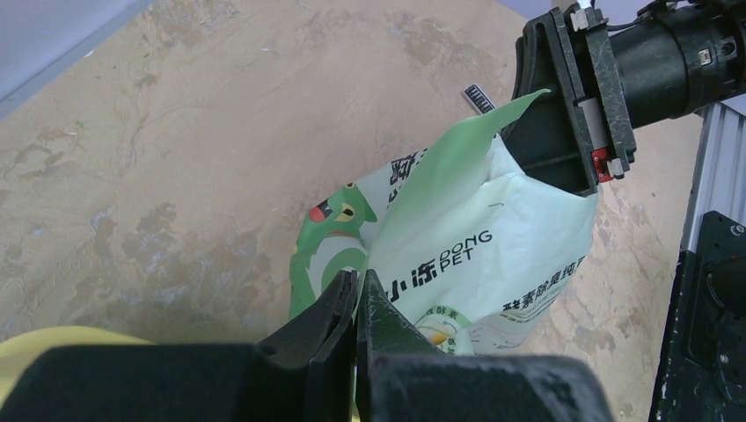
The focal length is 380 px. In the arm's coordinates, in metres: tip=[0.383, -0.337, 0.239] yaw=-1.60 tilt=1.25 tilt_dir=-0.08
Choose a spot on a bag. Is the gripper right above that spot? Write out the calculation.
Bag: pixel (470, 235)
Spot straight below the gripper: (332, 338)
Error right in the image ≈ 0.057 m
Error up in the image ≈ 0.029 m
Image right, in the arm's axes = (cos(yaw), sin(yaw)) = (cos(-1.60), sin(-1.60)) = (-0.029, -1.000)
Image up, in the arm's axes = (-sin(yaw), cos(yaw)) = (1.000, -0.029)
Move = error right × image right + error up × image up = 0.057 × (-0.029, -1.000) + 0.029 × (1.000, -0.029) = (0.027, -0.058) m
New position = tip + move = (0.383, -0.337) + (0.027, -0.058) = (0.410, -0.395) m
Distance to move = √(0.027² + (-0.058)²) = 0.064 m
Lined up (within 0.02 m)? 0.064 ≥ 0.02, so no
